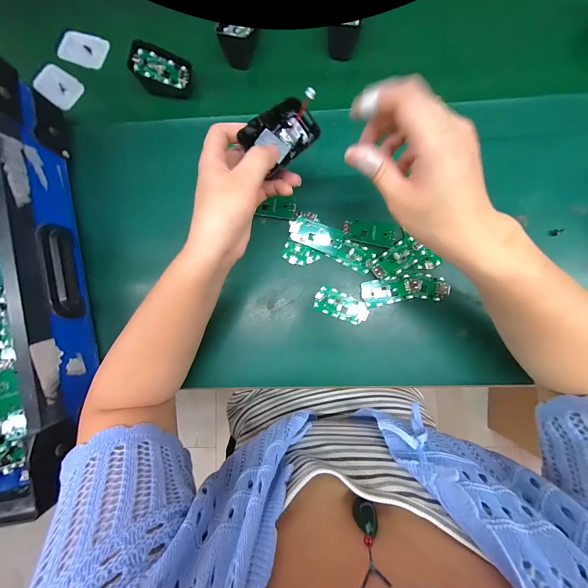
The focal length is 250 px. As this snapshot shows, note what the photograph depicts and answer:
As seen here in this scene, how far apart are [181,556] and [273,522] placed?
2.23 inches

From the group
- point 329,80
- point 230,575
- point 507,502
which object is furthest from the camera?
point 329,80

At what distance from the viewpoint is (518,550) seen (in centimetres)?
14.6

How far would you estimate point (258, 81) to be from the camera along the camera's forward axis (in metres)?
0.377

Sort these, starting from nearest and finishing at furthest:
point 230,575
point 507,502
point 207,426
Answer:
point 230,575
point 507,502
point 207,426

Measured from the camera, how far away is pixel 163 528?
6.31 inches

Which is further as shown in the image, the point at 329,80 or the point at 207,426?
the point at 207,426

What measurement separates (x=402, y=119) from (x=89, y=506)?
32.3 centimetres

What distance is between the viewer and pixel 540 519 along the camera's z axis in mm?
157

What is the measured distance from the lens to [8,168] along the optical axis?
0.808 ft

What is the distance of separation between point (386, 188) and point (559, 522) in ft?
0.825

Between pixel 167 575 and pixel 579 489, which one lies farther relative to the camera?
pixel 579 489

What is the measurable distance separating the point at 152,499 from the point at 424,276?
1.079 feet

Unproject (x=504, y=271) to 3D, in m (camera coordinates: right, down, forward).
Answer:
(0.143, -0.015, 0.168)

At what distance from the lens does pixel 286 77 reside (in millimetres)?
385

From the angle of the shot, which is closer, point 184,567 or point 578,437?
point 184,567

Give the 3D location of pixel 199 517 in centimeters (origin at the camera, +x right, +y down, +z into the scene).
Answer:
(-6.6, 15.5, 17.2)

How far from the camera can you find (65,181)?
0.308 m

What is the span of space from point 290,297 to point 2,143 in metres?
0.331

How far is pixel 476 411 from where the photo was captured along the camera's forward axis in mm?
977

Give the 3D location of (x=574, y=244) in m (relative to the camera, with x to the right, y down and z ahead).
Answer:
(0.326, -0.057, 0.288)

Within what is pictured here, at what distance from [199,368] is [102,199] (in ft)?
0.862

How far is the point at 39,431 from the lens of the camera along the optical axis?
0.224 metres
